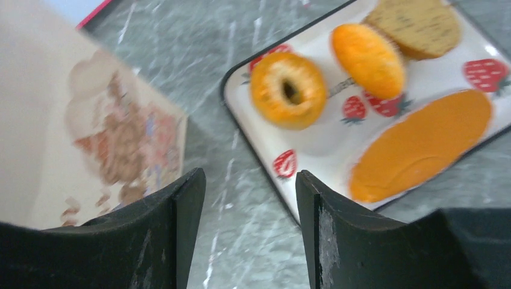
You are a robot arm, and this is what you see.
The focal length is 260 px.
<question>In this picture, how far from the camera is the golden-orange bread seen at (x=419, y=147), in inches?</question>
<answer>11.5 inches</answer>
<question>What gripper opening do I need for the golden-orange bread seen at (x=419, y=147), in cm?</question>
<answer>6.8 centimetres</answer>
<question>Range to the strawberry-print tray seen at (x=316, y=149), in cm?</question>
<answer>35.0 centimetres</answer>
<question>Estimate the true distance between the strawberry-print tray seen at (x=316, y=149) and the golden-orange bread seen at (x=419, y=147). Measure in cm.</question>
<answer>11.9 centimetres</answer>
